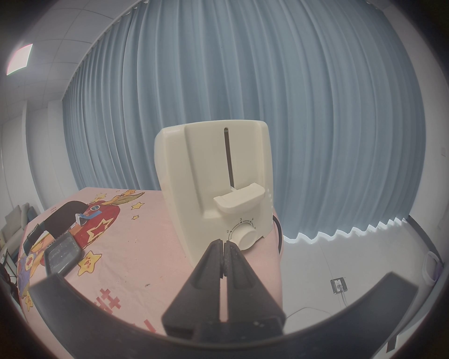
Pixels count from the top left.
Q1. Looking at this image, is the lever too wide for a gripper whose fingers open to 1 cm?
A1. Yes.

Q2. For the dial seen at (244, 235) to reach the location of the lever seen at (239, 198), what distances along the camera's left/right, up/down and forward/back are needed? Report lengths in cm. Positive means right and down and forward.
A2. (-0.8, -4.2, -1.4)

